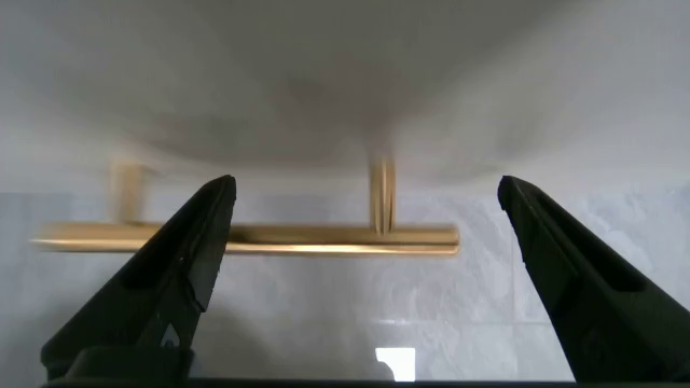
How far into the scene is the spot at pixel (80, 296), counting from the camera? In meters, please. Answer: The spot at pixel (80, 296) sits about 0.595 m away.
Less than 0.8 m between the lens and the spot at pixel (449, 212)? Answer: yes
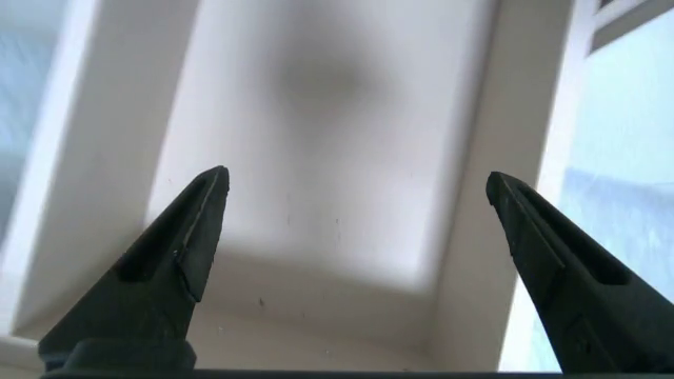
How far into the scene is the spot at pixel (310, 217), counting from the camera? In meters, please. Answer: The spot at pixel (310, 217) sits about 0.380 m away.
Less than 0.8 m between the lens and the spot at pixel (417, 281)? Answer: yes
